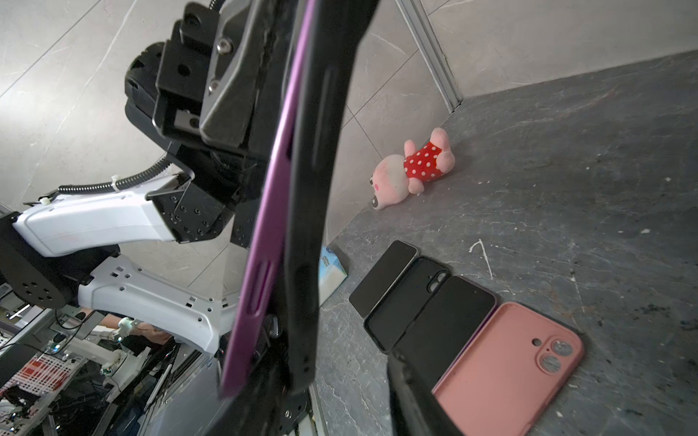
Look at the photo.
Quick question: the dark phone case at (386, 323) or the pink case at (495, 391), which is closer to the gripper's fingertips?
=> The pink case.
Estimate from the photo: is the black phone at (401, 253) more than 300 mm from the gripper's fingertips in a straight line? Write 1 for yes and 0 for no.
=> 1
